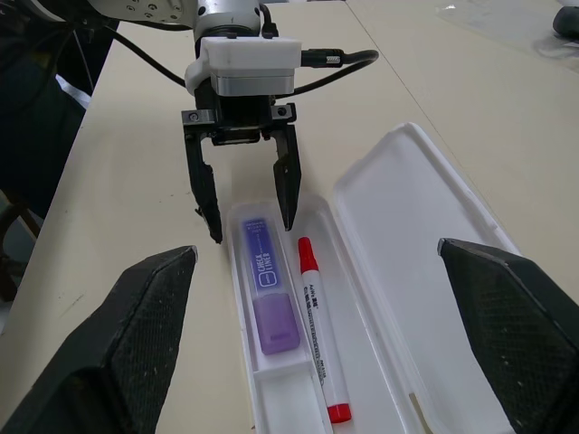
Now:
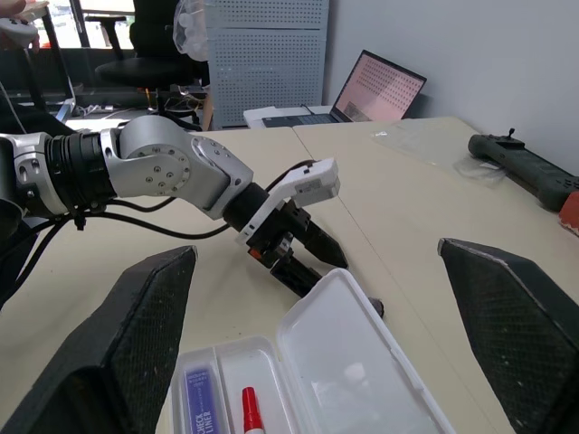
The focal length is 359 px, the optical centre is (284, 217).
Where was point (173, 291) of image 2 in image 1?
on the gripper
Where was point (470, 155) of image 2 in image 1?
[554, 33]
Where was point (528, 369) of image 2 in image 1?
on the gripper
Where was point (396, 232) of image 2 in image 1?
[459, 110]
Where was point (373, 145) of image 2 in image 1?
[438, 20]
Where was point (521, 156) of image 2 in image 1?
out of view
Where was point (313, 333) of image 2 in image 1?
[372, 189]
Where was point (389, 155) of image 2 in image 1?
[456, 31]
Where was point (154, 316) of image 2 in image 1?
on the gripper
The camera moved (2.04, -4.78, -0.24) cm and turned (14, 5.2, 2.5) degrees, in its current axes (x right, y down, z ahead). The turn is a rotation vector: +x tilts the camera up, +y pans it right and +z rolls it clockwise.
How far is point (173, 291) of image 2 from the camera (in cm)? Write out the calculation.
In image 1: it moves with the camera, so can't triangulate
Estimated depth ≈ 8.5 cm
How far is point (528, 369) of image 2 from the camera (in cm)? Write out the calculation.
In image 1: it moves with the camera, so can't triangulate
Estimated depth ≈ 6.7 cm
